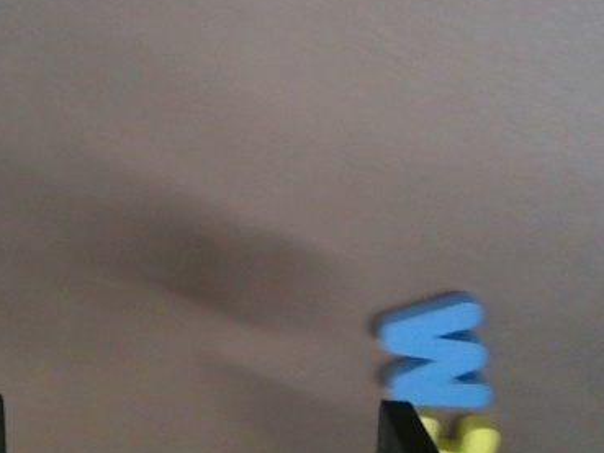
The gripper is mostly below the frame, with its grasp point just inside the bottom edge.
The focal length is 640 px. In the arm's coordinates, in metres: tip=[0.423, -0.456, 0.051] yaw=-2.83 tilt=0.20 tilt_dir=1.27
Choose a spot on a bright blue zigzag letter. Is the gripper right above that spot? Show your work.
Bright blue zigzag letter: at (429, 332)
Spot straight below the gripper: (223, 326)
Gap right in the image ≈ 0.069 m
Gap up in the image ≈ 0.004 m
Image right, in the arm's axes = (cos(yaw), sin(yaw)) = (cos(-2.83), sin(-2.83)) = (-0.952, -0.307)
Image up, in the arm's axes = (-sin(yaw), cos(yaw)) = (0.307, -0.952)
Move = gap right × image right + gap up × image up = 0.069 × (-0.952, -0.307) + 0.004 × (0.307, -0.952) = (-0.064, -0.025) m
Target = tip + move = (0.423, -0.456) + (-0.064, -0.025) = (0.359, -0.481) m
Length of the move = √((-0.064)² + (-0.025)²) = 0.069 m
Lined up (within 0.02 m)? 0.069 ≥ 0.02, so no
